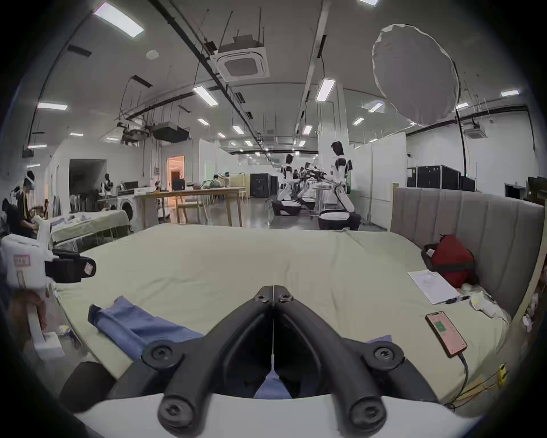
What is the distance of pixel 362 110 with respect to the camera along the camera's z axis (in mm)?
5936

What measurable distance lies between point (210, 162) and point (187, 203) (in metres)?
5.204

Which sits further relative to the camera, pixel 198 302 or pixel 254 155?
pixel 254 155

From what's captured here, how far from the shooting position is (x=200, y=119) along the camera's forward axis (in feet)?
23.748

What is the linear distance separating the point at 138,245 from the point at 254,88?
736.8 cm

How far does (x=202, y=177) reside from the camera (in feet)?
22.323

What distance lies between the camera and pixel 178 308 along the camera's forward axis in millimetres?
342

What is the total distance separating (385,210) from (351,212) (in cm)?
79.6

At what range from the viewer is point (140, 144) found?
537.2cm

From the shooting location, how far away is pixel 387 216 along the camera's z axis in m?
2.489

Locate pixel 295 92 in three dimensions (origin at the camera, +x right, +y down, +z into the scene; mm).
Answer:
(943, -5503, 5608)

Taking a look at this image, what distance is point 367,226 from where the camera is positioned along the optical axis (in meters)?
2.893

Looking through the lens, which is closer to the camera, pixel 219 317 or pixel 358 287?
pixel 219 317

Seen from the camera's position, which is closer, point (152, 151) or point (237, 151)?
point (152, 151)

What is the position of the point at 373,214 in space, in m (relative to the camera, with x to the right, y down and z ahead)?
(2.049, -0.092, 2.899)

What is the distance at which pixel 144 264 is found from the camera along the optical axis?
0.546 metres

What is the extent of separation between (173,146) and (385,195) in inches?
333.45

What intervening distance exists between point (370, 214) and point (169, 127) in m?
7.340

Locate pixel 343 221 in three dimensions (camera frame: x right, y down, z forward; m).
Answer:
(1.090, 0.041, 2.366)

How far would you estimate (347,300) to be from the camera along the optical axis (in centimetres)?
39.3

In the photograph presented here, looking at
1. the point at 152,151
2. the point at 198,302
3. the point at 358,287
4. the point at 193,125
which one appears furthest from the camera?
the point at 193,125

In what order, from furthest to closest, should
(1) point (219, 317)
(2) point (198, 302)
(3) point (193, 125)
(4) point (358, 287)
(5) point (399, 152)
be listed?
(3) point (193, 125), (5) point (399, 152), (4) point (358, 287), (2) point (198, 302), (1) point (219, 317)

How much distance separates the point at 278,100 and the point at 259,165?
358.2 centimetres
